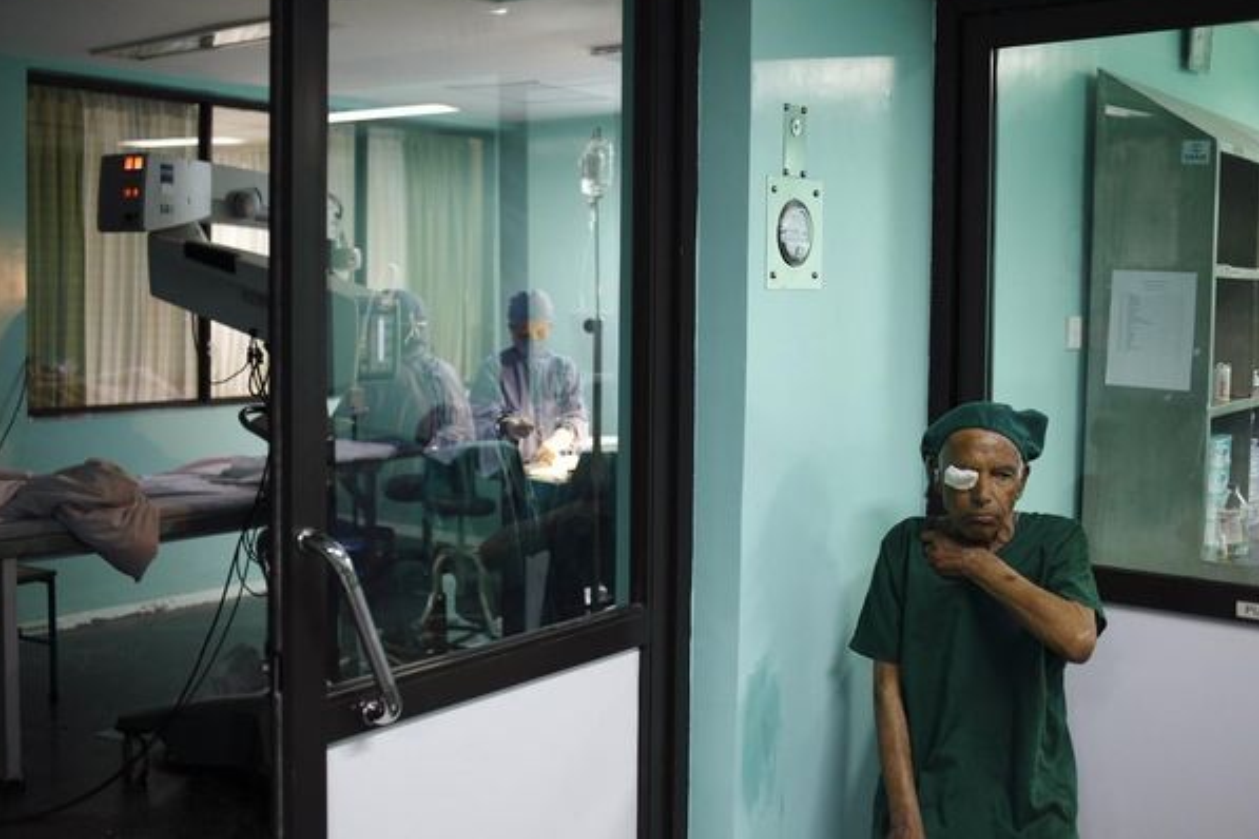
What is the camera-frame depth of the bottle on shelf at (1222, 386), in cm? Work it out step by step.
Edge pixels: (1222, 361), (1221, 405)
Actual size across the view ≈ 9.0 cm
Size in the image = √((1222 − 1221)² + (405 − 361)²) = 44 px
Focal length ≈ 1350 px
Depth = focal length × actual size ÷ size in the image = 1350 × 9.0 ÷ 44 = 276.1 cm
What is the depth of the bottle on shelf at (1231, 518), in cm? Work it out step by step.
Edge pixels: (1233, 485), (1232, 560)
Actual size across the view ≈ 15.2 cm
Size in the image = √((1233 − 1232)² + (560 − 485)²) = 75 px
Depth = focal length × actual size ÷ size in the image = 1350 × 15.2 ÷ 75 = 273.6 cm
